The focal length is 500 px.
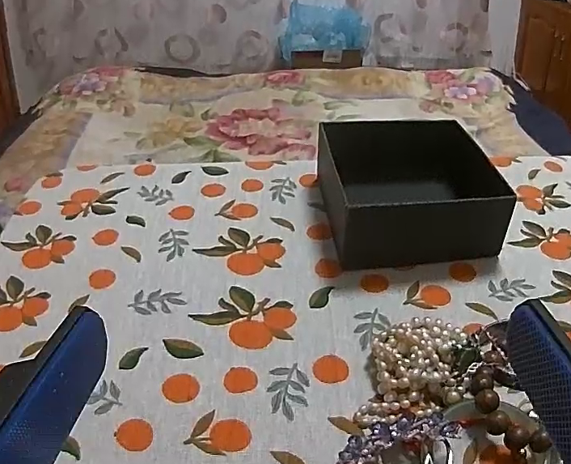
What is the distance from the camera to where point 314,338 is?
1.005 feet

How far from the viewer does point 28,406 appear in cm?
7.8

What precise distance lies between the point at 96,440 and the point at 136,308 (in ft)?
0.338

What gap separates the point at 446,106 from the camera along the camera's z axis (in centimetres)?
134.9

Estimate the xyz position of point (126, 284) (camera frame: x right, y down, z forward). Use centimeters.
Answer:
(-11.3, 3.9, 34.1)

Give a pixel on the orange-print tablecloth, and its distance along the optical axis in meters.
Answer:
[226, 265], 0.360 meters

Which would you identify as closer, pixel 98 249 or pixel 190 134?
pixel 98 249

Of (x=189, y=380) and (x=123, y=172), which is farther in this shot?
(x=123, y=172)

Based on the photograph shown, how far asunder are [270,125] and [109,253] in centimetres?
92.8

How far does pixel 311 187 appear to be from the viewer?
44.0 cm

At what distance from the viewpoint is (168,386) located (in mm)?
275

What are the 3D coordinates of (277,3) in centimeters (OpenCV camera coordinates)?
(-4.4, -99.3, 201.8)

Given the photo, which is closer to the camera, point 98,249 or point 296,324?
point 296,324

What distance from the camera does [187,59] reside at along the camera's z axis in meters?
2.122

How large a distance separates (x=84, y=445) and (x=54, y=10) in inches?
87.12

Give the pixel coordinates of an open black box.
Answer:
(408,192)

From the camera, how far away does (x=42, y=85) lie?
6.942 feet

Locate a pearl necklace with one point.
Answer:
[412, 355]

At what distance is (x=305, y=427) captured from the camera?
10.07 inches

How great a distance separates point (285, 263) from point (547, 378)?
0.277 m
